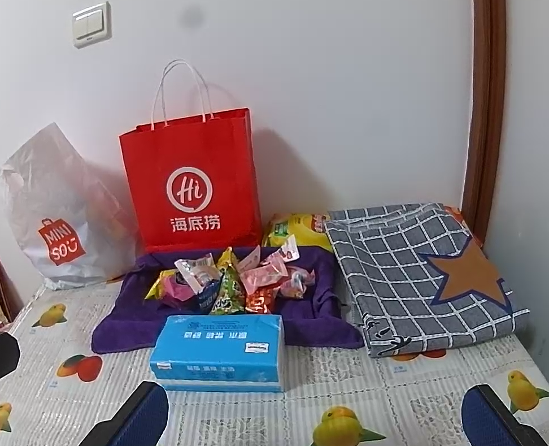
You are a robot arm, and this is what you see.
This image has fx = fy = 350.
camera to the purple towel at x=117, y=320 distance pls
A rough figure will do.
0.47 m

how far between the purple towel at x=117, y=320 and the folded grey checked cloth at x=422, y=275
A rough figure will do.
0.49 m

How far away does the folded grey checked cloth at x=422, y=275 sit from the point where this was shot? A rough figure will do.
0.53 m

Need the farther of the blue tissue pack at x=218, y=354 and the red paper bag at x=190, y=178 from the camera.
the red paper bag

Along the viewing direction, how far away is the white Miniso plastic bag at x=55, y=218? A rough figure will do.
0.55 m

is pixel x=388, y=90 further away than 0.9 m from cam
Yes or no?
no

